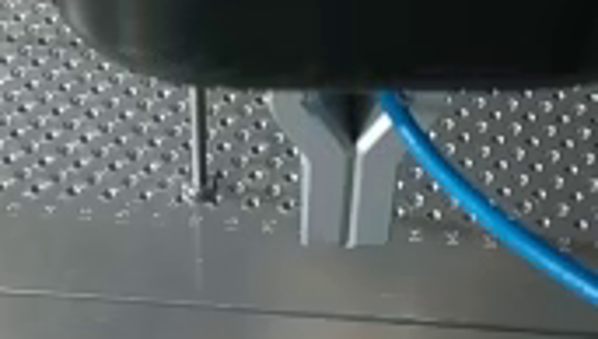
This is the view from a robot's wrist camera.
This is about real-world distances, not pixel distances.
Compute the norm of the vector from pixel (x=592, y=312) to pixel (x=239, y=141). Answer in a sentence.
The vector from pixel (x=592, y=312) to pixel (x=239, y=141) has a length of 0.216 m.

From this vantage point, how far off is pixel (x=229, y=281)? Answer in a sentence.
Pixel (x=229, y=281) appears at a camera distance of 0.551 m.

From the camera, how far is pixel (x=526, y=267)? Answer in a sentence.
Pixel (x=526, y=267) has a depth from the camera of 0.567 m.

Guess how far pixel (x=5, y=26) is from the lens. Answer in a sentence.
From the lens, pixel (x=5, y=26) is about 0.672 m away.

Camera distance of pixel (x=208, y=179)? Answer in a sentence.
The distance between the lens and pixel (x=208, y=179) is 0.591 m.

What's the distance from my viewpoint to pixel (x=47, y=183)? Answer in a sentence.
Relative to the camera, pixel (x=47, y=183) sits at a depth of 0.588 m.

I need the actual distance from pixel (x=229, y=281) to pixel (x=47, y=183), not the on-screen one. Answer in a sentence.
The vector from pixel (x=229, y=281) to pixel (x=47, y=183) has a length of 0.121 m.

